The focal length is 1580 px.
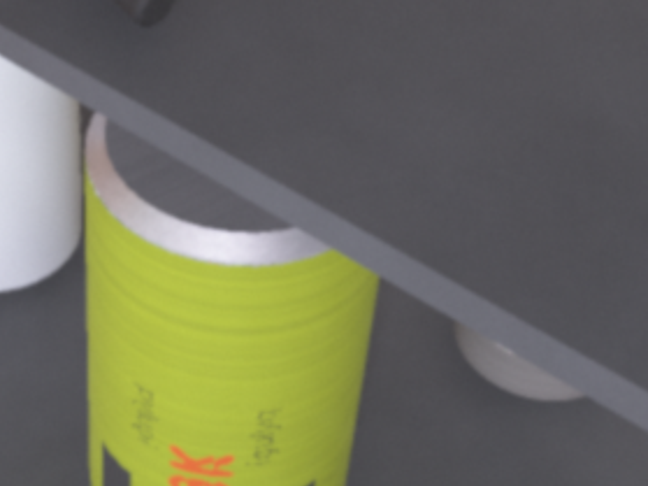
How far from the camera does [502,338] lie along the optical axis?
0.25 meters

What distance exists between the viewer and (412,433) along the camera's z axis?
437mm

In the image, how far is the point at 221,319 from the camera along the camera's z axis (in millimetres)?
325

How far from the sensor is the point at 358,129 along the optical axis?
0.27 meters
